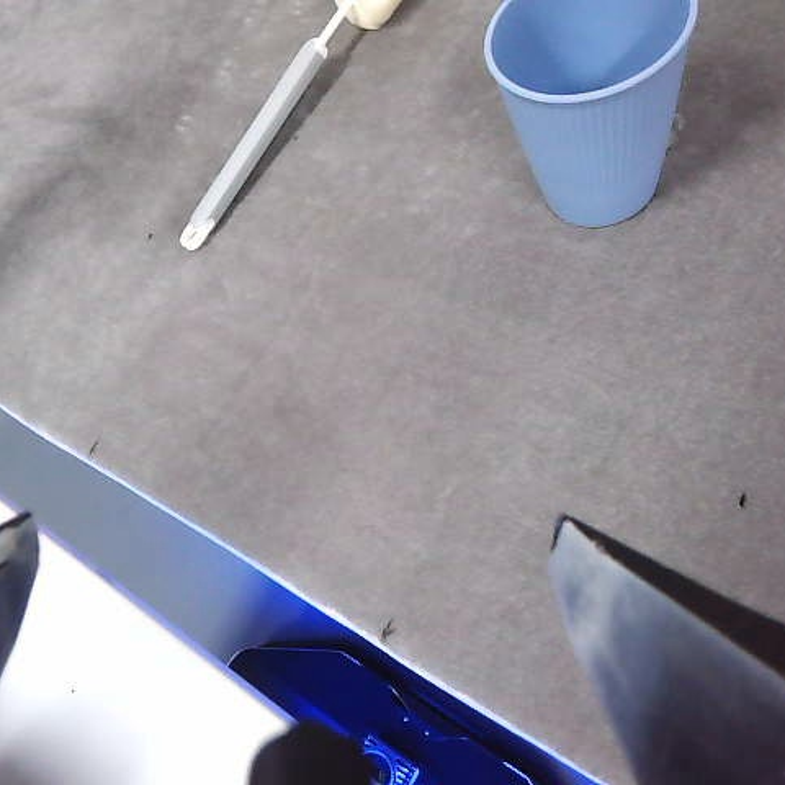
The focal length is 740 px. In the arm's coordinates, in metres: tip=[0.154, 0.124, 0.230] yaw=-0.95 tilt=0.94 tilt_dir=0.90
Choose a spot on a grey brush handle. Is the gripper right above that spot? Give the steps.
Grey brush handle: at (291, 85)
Going straight down, the gripper lands at: (478, 693)
Error right in the picture: about -0.075 m
Error up in the picture: about 0.375 m
Picture right, in the arm's axes = (cos(yaw), sin(yaw)) = (cos(-0.95), sin(-0.95)) = (0.582, -0.813)
Picture up, in the arm's axes = (-sin(yaw), cos(yaw)) = (0.813, 0.582)
Move = error right * picture right + error up * picture up = -0.075 * (0.582, -0.813) + 0.375 * (0.813, 0.582) = (0.261, 0.279) m
Target = tip + move = (0.154, 0.124) + (0.261, 0.279) = (0.415, 0.403) m
Distance to move = sqrt(0.261^2 + 0.279^2) = 0.382 m
Lined up (within 0.02 m)? 0.382 >= 0.02, so no
